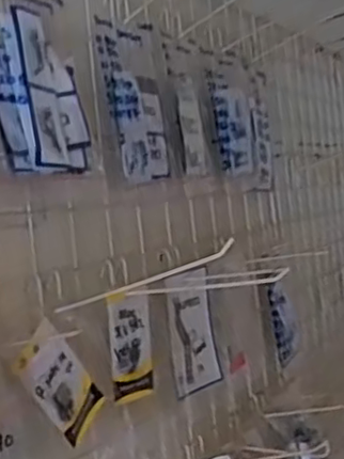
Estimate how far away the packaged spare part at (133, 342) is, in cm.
70.9
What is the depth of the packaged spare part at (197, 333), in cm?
79.7
